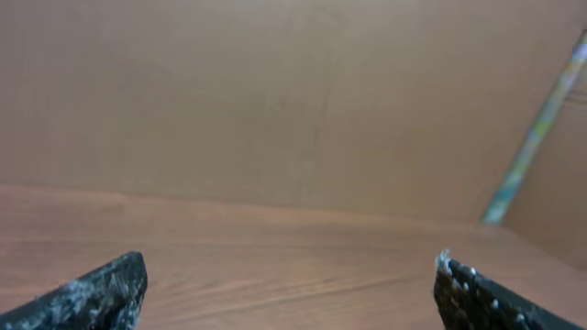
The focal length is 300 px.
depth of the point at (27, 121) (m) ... 0.500
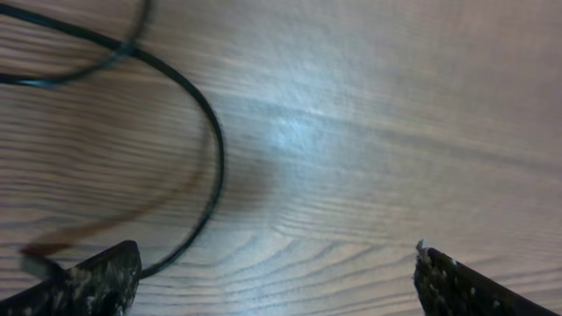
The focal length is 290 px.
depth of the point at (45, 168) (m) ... 0.163
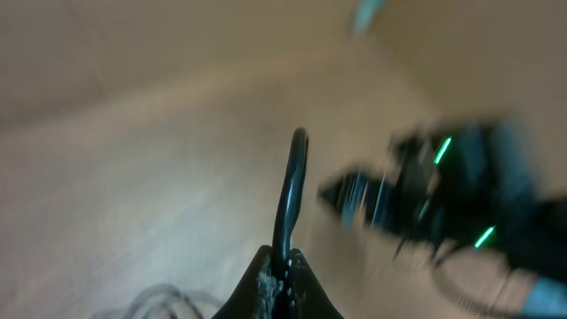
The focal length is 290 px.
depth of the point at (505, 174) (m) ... 0.236
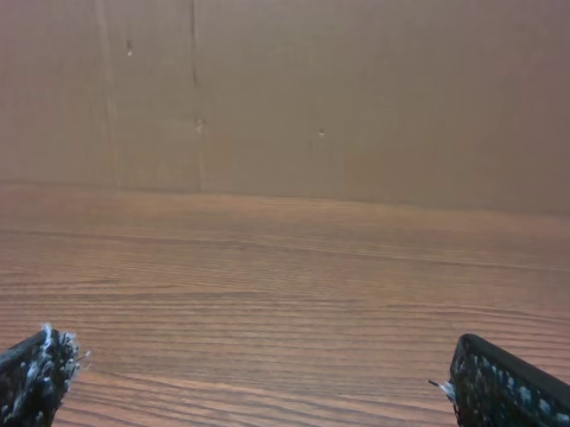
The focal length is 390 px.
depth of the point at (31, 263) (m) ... 0.432
